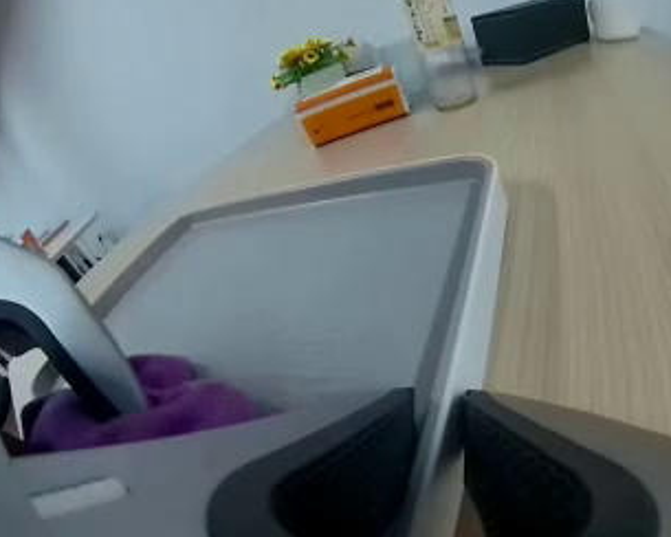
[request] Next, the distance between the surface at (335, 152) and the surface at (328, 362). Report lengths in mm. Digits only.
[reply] 353
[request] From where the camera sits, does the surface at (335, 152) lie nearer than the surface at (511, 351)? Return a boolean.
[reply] false
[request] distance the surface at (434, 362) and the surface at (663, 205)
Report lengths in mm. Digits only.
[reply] 157
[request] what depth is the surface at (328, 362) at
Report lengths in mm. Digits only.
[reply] 157
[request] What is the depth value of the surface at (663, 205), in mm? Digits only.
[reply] 122
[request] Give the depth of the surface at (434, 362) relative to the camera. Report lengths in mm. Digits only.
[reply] 127
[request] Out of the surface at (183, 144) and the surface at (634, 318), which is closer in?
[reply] surface at (634, 318)
